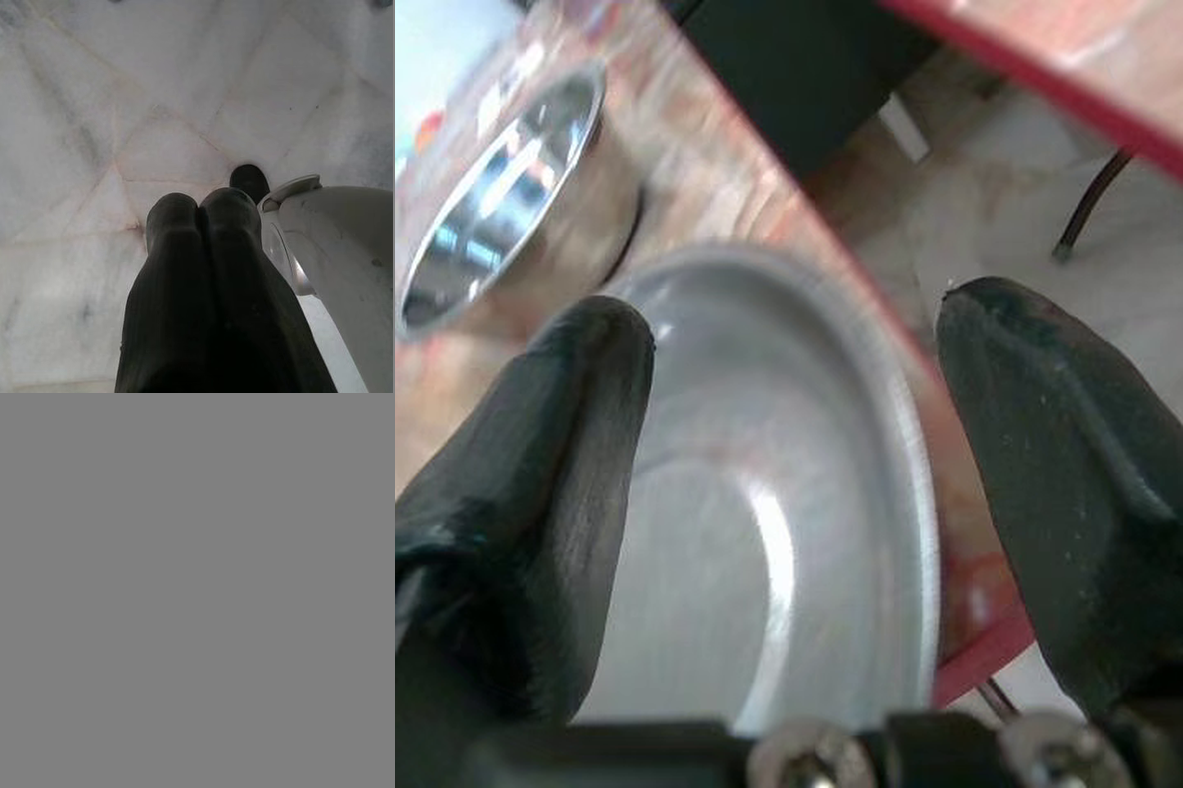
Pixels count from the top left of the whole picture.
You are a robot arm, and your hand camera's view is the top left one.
### Checking: how far is the marble floor at column 33, row 163 from my camera right now? Reply in plain English.
The scene depth at the marble floor at column 33, row 163 is 63.2 centimeters.

### Depth of the spot at pixel column 167, row 17 from the viewer? Reply in plain English.
The spot at pixel column 167, row 17 lies at roughly 58.5 centimeters from the camera.

### What's the length of the vector from the spot at pixel column 73, row 232 to the marble floor at column 33, row 163? Reply in plain English.
The segment joining the spot at pixel column 73, row 232 and the marble floor at column 33, row 163 has a length of 15.7 centimeters.

### Depth to the spot at pixel column 29, row 321, please. Reply in plain English.
The camera is separated from the spot at pixel column 29, row 321 by 67.7 centimeters.

